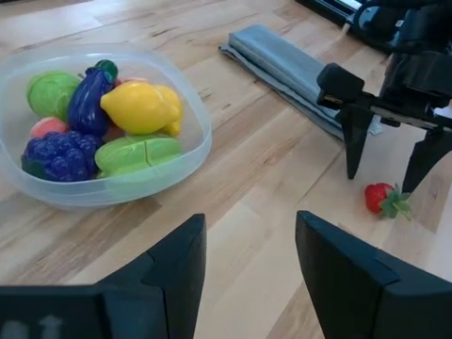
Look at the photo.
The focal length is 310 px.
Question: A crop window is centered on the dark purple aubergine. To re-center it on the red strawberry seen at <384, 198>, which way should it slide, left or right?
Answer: right

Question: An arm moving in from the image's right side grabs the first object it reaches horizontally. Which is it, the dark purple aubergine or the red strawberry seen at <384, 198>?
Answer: the red strawberry

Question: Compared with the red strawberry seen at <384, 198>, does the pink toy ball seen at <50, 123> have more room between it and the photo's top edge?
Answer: no

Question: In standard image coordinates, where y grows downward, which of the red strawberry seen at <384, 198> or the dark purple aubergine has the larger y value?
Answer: the red strawberry

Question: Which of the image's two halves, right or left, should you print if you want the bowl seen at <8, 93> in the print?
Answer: left

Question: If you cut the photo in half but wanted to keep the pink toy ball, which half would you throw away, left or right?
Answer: right

